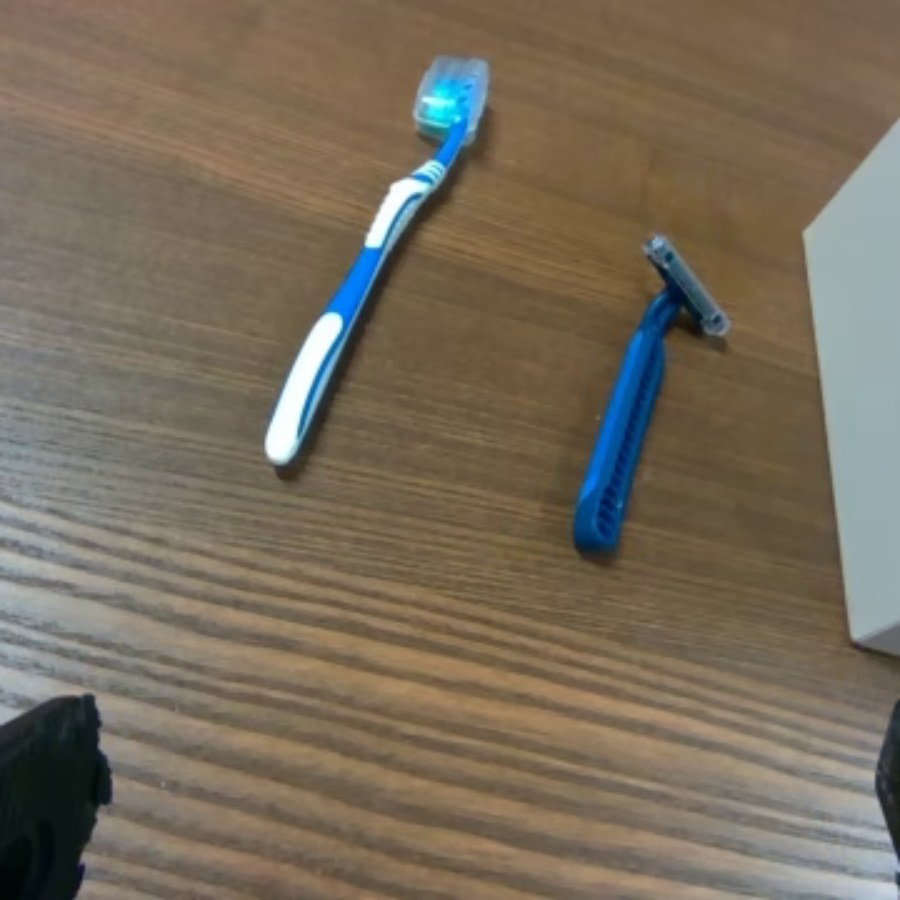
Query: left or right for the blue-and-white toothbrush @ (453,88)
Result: Left
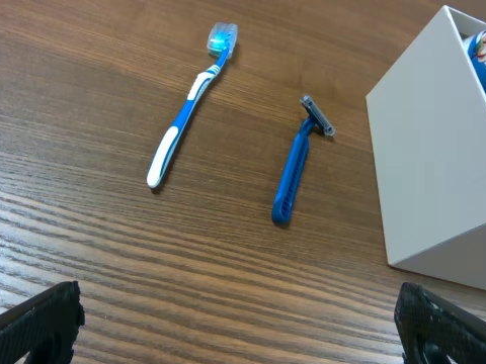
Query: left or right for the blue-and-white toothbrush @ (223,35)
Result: Left
